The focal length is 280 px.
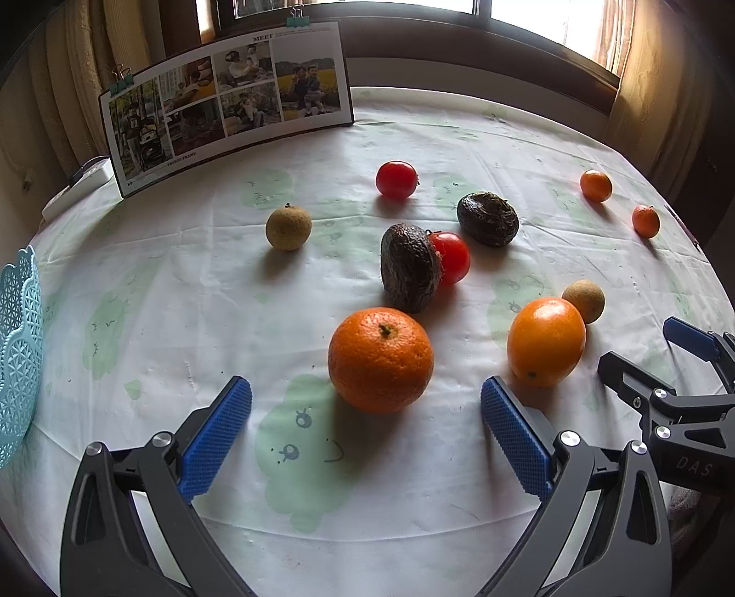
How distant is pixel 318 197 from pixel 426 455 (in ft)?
0.578

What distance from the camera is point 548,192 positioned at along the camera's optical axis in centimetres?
21.2

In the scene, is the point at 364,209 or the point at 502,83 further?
the point at 502,83

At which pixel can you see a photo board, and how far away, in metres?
(225,101), 0.220 metres

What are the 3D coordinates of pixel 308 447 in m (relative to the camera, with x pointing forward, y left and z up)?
(0.099, 0.022, -0.057)

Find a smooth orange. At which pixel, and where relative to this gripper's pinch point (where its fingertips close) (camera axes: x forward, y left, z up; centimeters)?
(545,341), offset (-3.7, -7.2, 1.9)

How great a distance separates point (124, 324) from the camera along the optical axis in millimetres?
130

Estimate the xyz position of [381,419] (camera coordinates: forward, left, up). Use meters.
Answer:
(0.106, -0.007, -0.048)

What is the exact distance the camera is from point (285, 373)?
11.8 cm

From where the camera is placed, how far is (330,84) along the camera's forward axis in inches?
9.81

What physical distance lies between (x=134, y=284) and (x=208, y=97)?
0.708 feet

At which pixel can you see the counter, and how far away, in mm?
(460, 482), 90 mm

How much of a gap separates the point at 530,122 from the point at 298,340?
1.555 feet

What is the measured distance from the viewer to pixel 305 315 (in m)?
0.136

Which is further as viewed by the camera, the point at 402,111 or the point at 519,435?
the point at 402,111

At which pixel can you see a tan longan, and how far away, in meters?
(585, 301), 0.120 meters

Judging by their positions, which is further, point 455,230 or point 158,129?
point 158,129

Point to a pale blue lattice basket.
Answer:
(19, 349)

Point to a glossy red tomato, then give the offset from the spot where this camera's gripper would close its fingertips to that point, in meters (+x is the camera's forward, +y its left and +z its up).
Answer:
[453,257], offset (0.002, -0.044, 0.056)

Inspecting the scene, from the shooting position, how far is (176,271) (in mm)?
154

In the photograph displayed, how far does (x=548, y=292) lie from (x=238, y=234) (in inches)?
7.91

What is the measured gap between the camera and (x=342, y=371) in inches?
3.67

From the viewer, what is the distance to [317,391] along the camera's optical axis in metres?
0.113
